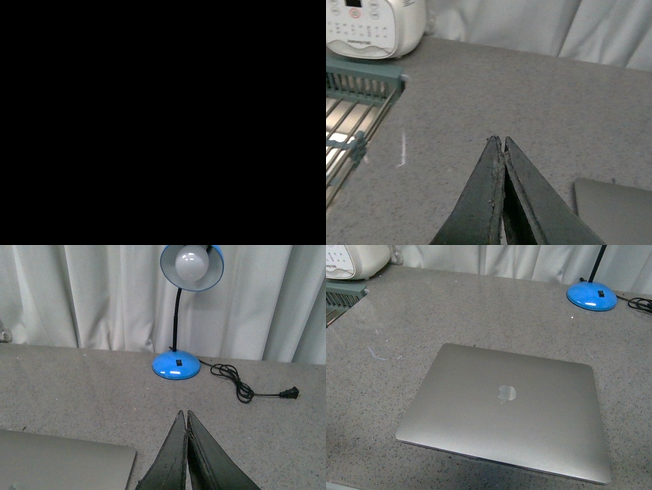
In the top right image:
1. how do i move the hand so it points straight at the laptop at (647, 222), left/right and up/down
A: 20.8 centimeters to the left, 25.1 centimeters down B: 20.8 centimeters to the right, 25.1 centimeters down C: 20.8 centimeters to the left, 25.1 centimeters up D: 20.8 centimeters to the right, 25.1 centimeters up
B: 20.8 centimeters to the right, 25.1 centimeters down
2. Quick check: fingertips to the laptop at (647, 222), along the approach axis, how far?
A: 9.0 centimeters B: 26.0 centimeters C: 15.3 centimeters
C: 15.3 centimeters
